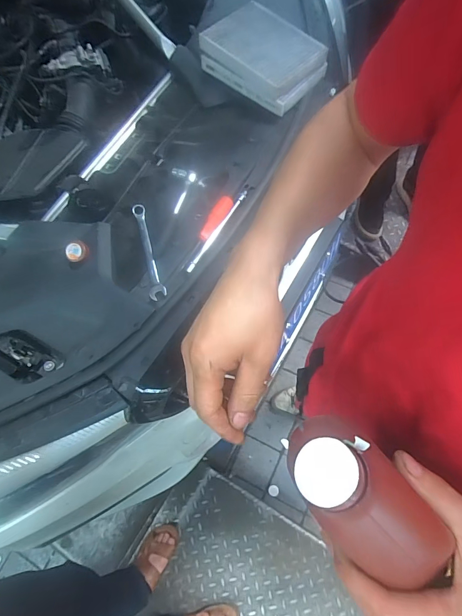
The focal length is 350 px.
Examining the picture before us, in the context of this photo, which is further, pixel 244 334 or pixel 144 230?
pixel 144 230

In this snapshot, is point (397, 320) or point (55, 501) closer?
point (397, 320)

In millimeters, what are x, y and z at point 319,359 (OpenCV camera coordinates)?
(129, 76, 512)

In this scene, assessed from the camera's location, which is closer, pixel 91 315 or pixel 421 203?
pixel 421 203

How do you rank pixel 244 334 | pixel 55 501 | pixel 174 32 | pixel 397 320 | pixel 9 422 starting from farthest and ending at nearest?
pixel 174 32
pixel 55 501
pixel 9 422
pixel 397 320
pixel 244 334

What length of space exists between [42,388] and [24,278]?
0.21m

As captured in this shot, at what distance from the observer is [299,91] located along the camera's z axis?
2.529ft

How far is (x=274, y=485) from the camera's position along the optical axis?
1.28 meters

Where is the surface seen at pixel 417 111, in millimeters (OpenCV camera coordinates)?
(139, -146, 268)

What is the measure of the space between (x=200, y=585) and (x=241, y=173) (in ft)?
3.90

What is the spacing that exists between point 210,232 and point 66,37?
714 mm

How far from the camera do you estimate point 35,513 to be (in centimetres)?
67.1

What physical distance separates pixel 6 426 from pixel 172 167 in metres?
0.57

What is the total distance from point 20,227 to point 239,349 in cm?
61.0

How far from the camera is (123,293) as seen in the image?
646 millimetres

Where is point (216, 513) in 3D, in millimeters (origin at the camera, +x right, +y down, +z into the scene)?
(-48, 677, 1127)

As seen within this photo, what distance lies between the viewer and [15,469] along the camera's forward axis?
0.58m

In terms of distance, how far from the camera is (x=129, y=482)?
0.76 m

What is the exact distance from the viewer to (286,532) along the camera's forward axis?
1.14 metres

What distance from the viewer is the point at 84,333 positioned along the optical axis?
62.1 cm

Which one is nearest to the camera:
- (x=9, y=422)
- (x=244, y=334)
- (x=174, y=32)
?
(x=244, y=334)

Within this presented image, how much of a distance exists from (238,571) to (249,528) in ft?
0.42

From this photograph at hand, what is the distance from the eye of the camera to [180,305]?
645mm
